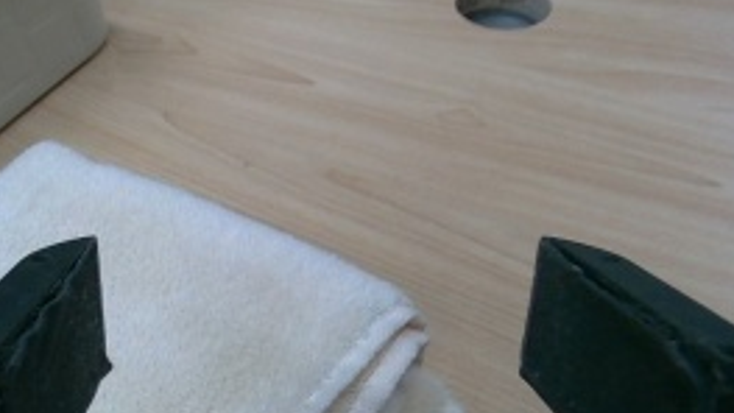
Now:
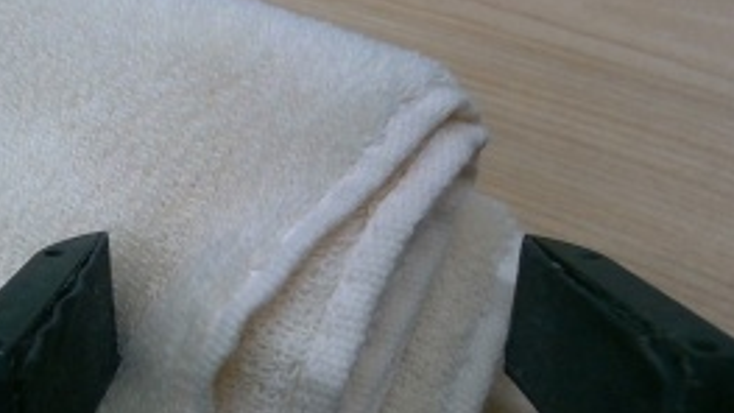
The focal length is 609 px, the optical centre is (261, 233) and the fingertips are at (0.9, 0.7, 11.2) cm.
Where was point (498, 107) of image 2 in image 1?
[444, 304]
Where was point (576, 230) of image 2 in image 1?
[493, 399]
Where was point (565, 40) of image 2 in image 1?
[492, 258]
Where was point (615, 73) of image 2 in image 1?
[525, 287]
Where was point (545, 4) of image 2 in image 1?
[480, 228]
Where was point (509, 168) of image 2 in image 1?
[450, 350]
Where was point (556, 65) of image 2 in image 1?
[485, 276]
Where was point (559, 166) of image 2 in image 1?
[484, 351]
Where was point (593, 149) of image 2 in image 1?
[507, 340]
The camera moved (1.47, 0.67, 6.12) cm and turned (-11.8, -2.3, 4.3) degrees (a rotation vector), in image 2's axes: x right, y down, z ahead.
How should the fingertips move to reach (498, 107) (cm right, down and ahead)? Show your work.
In image 1: (444, 304)
Lens distortion: small
Without the rotation = (444, 304) rotated by (11.8, 2.3, -4.3) degrees = (471, 163)
Disparity in y = 163 − 107 = 56 px
Pixels from centre = 163 − 233 = -70 px
Depth = (focal length × move down − pixels from centre × move ahead) ÷ disparity = (609 × 0.67 − (-70) × 6.12) ÷ 56 = (408.03 − (-428.4)) ÷ 56 = 836.43 ÷ 56 = 14.9 cm
Right of the camera = (x − centre x) × depth ÷ focal length = (498 − 261) × 14.9 ÷ 609 = 5.8 cm
Down from the camera = (y − centre y) × depth ÷ focal length = (107 − 233) × 14.9 ÷ 609 = -3.1 cm
From the fingertips = (right, down, depth) − fingertips = (5.8, -3.1, 14.9) − (0.9, 0.7, 11.2) = (4.9, -3.8, 3.7) cm
Between the fingers? no
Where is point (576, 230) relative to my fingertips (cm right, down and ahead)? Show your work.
In image 1: (493, 399)
Lens distortion: small
Without the rotation = (493, 399) rotated by (11.8, 2.3, -4.3) degrees = (521, 253)
Disparity in x = 521 − 576 = -55 px
Pixels from centre = 521 − 261 = 260 px
Depth = (focal length × move right − pixels from centre × move ahead) ÷ disparity = (609 × 1.47 − 260 × 6.12) ÷ (-55) = (895.23 − 1591.2) ÷ (-55) = -695.97 ÷ (-55) = 12.7 cm
Right of the camera = (x − centre x) × depth ÷ focal length = (576 − 261) × 12.7 ÷ 609 = 6.6 cm
Down from the camera = (y − centre y) × depth ÷ focal length = (230 − 233) × 12.7 ÷ 609 = -0.1 cm
From the fingertips = (right, down, depth) − fingertips = (6.6, -0.1, 12.7) − (0.9, 0.7, 11.2) = (5.7, -0.8, 1.5) cm
Between the fingers? no
